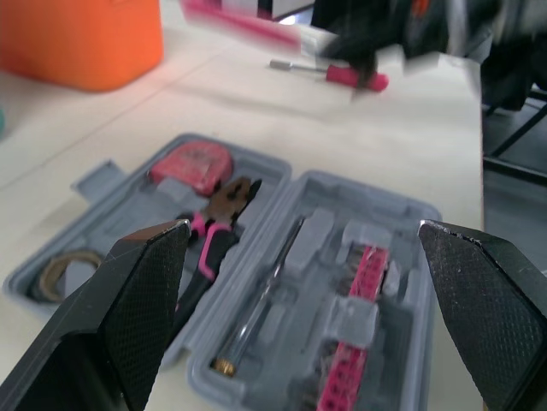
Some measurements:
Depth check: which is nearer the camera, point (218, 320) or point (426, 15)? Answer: Point (218, 320).
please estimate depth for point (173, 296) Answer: 86 mm.
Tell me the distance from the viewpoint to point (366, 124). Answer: 405 mm.
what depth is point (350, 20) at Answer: 251 mm.
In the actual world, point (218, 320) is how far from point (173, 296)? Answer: 115 mm.
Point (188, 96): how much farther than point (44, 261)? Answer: 210 mm.
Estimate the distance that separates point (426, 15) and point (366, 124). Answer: 182 mm.
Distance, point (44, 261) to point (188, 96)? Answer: 278 mm.
